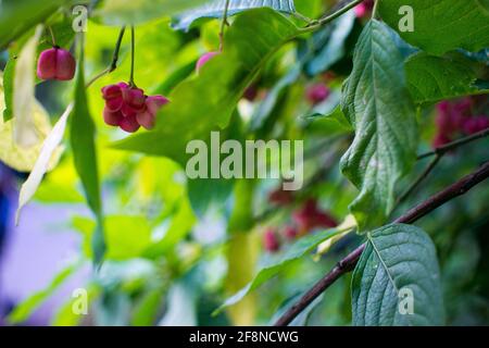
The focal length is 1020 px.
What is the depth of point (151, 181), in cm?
66.1
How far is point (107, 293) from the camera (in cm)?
63.2
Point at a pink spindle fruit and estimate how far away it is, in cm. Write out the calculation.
Pixel: (55, 64)
Edge pixels: (37, 64), (75, 65)
Span in the image = √((75 − 37)² + (65 − 64)²) = 38 px
Real span ≈ 1.3 cm
Distance = focal length × real span / span in the image = 1020 × 1.3 / 38 = 34.9 cm
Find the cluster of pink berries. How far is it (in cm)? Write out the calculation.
Pixel: (298, 224)
Edge pixels: (263, 238), (325, 211)
Span in the image = √((325 − 263)² + (238 − 211)²) = 68 px
Real span ≈ 4.1 cm
Distance = focal length × real span / span in the image = 1020 × 4.1 / 68 = 61.5 cm
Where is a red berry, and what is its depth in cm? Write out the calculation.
Pixel: (130, 107)
Edge pixels: (105, 102), (157, 112)
Span in the image = √((157 − 105)² + (112 − 102)²) = 53 px
Real span ≈ 1.8 cm
Distance = focal length × real span / span in the image = 1020 × 1.8 / 53 = 34.6 cm
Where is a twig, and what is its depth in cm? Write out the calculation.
Pixel: (113, 60)
Edge pixels: (87, 87), (125, 27)
Span in the image = √((125 − 87)² + (87 − 27)²) = 71 px
Real span ≈ 2.4 cm
Distance = focal length × real span / span in the image = 1020 × 2.4 / 71 = 34.5 cm
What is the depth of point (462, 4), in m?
0.329
